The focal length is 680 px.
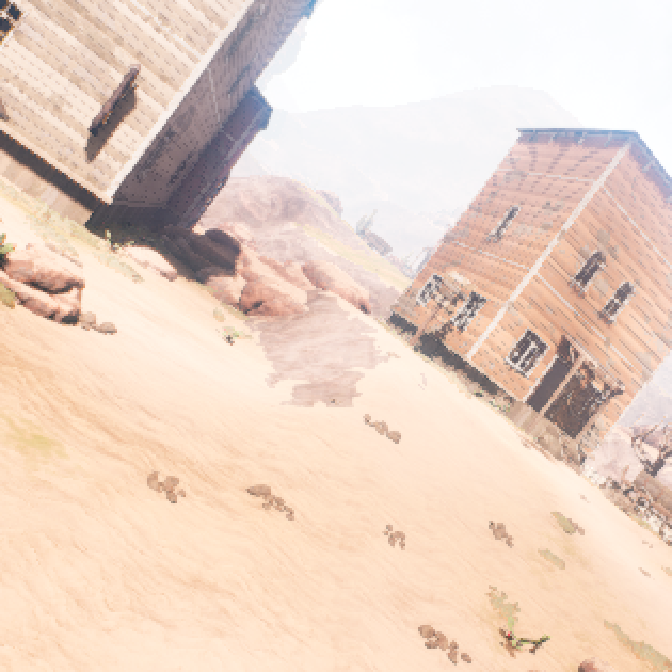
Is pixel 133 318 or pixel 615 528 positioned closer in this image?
pixel 133 318

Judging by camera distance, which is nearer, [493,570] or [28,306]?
[28,306]

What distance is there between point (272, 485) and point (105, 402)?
2.23 m

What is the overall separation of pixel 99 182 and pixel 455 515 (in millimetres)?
12016

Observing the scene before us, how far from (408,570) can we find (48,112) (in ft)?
46.4

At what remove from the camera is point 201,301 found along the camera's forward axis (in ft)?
66.4

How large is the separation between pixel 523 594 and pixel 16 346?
7799 mm

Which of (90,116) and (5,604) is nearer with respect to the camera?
(5,604)

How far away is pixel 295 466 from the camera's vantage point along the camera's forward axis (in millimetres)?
10129

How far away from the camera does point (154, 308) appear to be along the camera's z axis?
49.6 ft

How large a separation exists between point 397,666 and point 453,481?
276 inches

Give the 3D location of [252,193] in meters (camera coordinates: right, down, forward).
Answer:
(-6.53, -12.01, 63.11)

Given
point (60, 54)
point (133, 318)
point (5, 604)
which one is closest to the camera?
point (5, 604)

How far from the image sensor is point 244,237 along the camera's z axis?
51.6 metres

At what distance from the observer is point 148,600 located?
5043 mm

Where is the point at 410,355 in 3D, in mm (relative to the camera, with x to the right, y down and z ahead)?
(2093, 562, 18376)

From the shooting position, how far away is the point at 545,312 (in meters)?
25.1

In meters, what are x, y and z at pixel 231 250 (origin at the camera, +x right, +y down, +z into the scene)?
(-3.66, -3.07, 27.46)

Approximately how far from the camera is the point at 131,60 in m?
17.9

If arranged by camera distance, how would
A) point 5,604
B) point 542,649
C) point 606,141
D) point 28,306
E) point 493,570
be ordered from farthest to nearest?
1. point 606,141
2. point 493,570
3. point 28,306
4. point 542,649
5. point 5,604

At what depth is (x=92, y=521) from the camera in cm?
563

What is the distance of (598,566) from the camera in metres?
13.7

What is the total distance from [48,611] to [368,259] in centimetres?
5966
